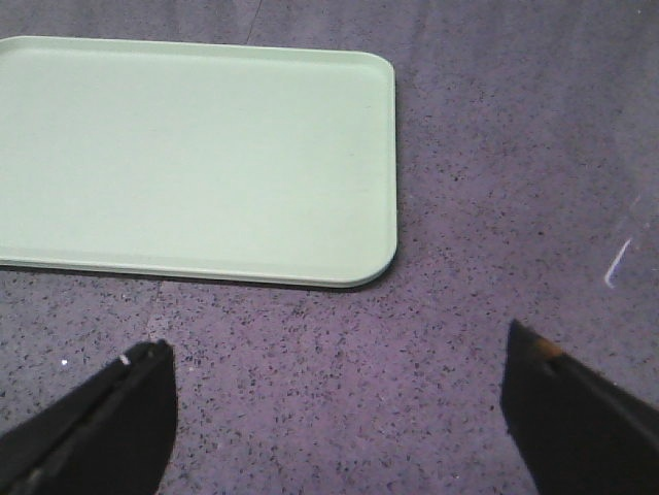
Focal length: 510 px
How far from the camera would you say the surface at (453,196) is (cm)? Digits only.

35.6

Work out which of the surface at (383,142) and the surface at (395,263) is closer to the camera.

surface at (395,263)

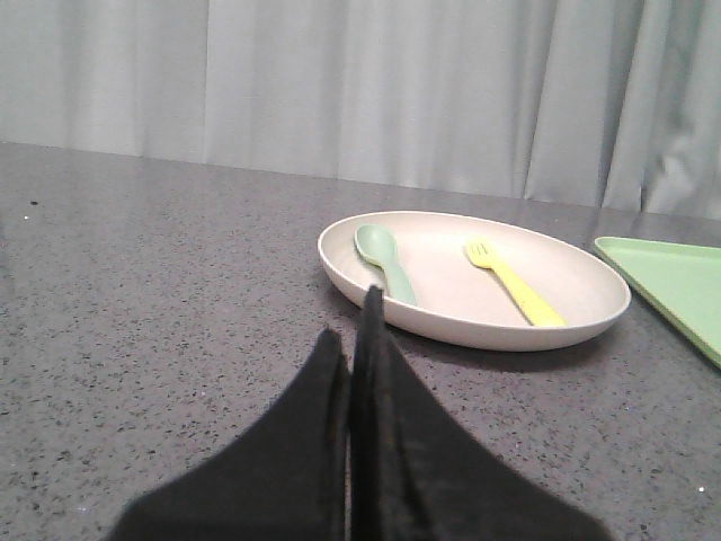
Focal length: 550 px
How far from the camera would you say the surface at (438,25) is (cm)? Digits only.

69.6

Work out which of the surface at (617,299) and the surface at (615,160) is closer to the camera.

surface at (617,299)

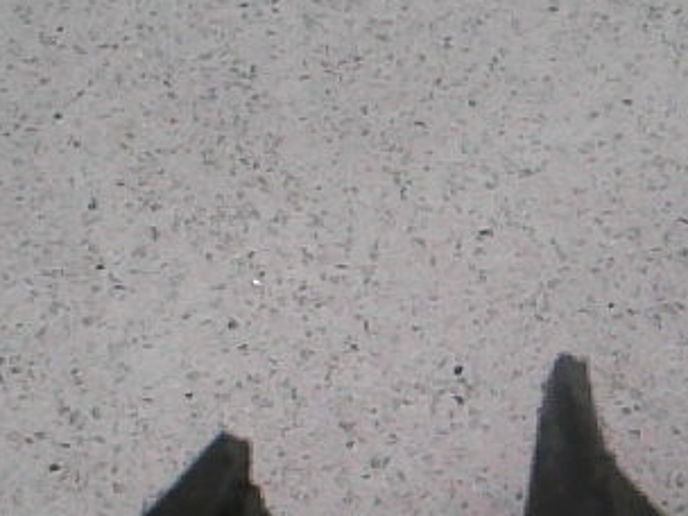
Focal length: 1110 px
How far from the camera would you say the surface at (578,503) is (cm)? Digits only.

10.9

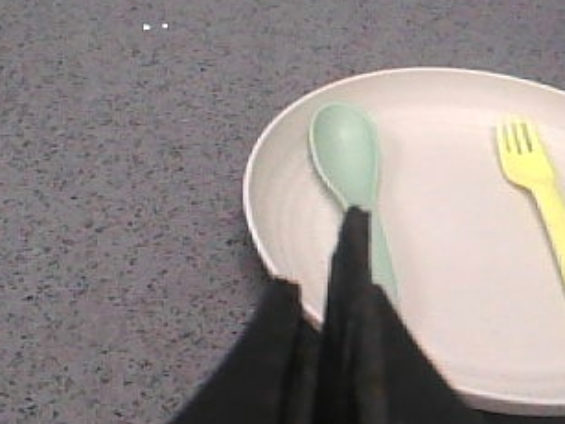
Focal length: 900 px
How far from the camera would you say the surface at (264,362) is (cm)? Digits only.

9.9

